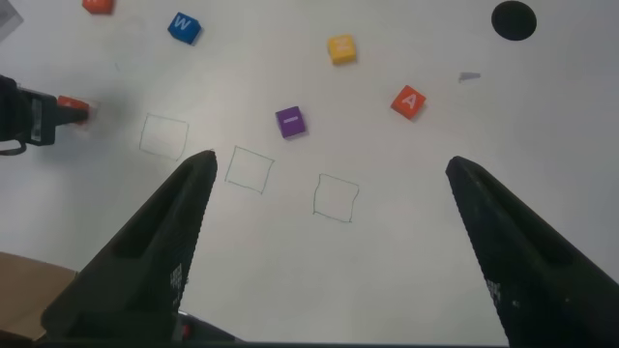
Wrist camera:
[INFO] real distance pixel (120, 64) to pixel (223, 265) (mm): 298
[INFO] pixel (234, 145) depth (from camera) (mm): 392
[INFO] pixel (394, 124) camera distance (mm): 394
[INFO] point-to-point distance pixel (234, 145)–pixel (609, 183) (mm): 462
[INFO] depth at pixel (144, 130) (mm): 397
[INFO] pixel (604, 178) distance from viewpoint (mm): 380
